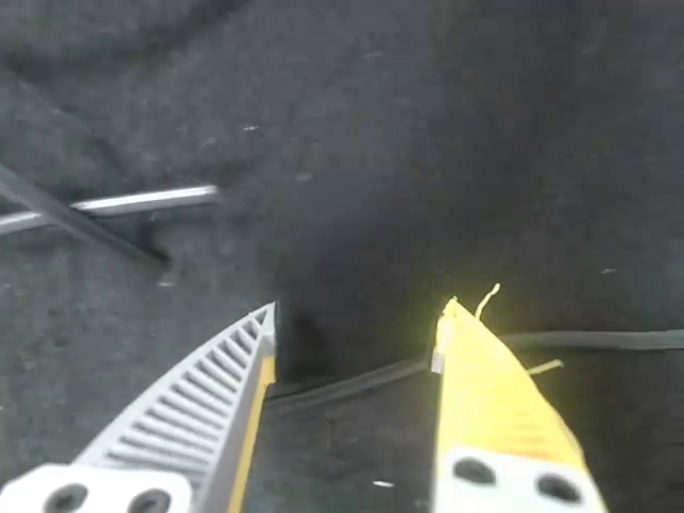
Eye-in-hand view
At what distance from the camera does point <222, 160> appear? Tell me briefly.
5.0 inches.

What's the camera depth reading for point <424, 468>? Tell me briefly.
About 5.3 inches.

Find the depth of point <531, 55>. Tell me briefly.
Depth: 5.1 inches.

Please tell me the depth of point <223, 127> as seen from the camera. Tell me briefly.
Estimated at 5.0 inches.

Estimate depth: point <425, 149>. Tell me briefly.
Maybe 5.1 inches.

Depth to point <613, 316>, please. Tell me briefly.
Around 5.3 inches.

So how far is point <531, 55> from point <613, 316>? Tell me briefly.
About 2.9 inches, straight-line.

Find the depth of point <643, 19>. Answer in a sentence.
I'd estimate 5.1 inches.

